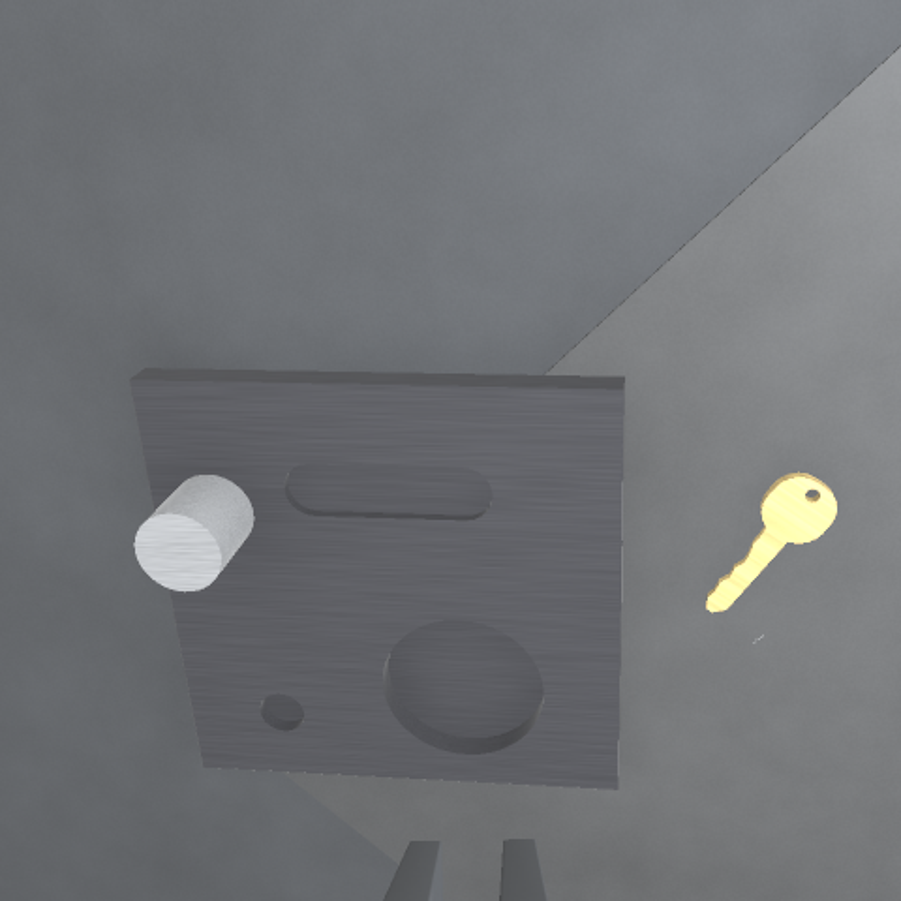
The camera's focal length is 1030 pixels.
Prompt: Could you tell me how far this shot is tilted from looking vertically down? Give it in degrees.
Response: Roughly 26 deg

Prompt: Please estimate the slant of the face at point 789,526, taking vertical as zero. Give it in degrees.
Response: Roughly 90 deg

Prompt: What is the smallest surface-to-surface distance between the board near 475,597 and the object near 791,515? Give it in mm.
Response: Roughly 24 mm

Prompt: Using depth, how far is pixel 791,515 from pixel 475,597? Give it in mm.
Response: Roughly 89 mm

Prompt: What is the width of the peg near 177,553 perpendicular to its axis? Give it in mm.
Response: Roughly 23 mm

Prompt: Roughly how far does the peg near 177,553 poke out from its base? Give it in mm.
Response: Roughly 23 mm

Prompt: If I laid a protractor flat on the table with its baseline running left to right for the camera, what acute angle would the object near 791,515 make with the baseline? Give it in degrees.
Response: Roughly 59 deg

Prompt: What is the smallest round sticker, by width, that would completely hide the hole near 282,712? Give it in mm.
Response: Roughly 14 mm

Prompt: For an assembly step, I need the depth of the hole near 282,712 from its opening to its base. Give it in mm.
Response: Roughly 5 mm

